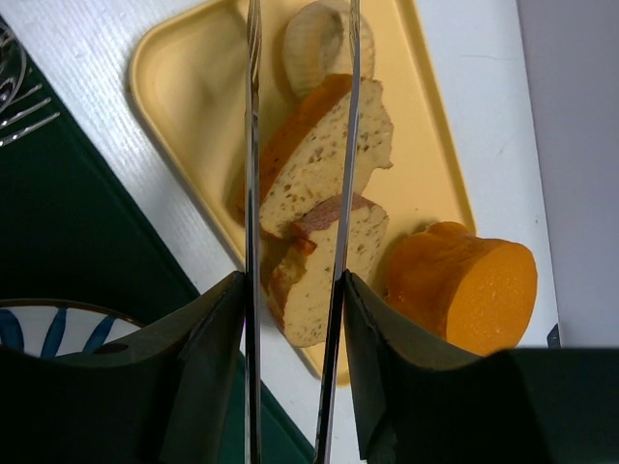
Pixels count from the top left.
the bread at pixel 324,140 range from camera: 0.222 m
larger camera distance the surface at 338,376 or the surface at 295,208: The surface at 338,376
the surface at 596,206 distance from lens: 0.439 m
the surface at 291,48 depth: 0.231 m
